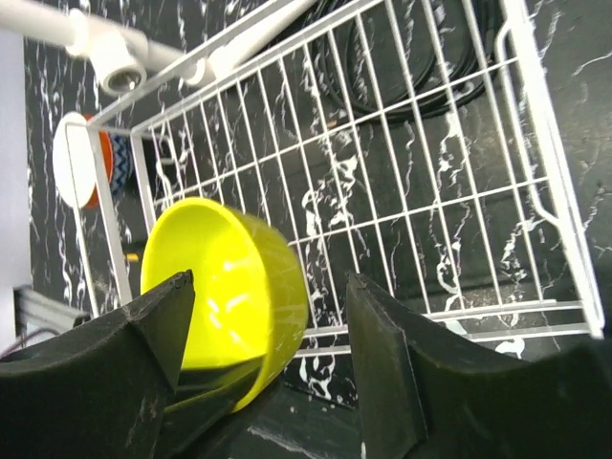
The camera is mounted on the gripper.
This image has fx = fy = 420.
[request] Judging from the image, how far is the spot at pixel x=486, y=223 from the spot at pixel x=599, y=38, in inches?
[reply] About 5.9 inches.
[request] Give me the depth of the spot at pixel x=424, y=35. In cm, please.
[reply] About 35.7 centimetres.
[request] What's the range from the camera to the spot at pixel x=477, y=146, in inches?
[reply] About 13.6 inches.
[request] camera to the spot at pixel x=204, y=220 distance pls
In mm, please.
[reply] About 232 millimetres.
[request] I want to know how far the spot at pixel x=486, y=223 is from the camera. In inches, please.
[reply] About 13.6 inches.
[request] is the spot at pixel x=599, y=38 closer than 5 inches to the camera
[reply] No.
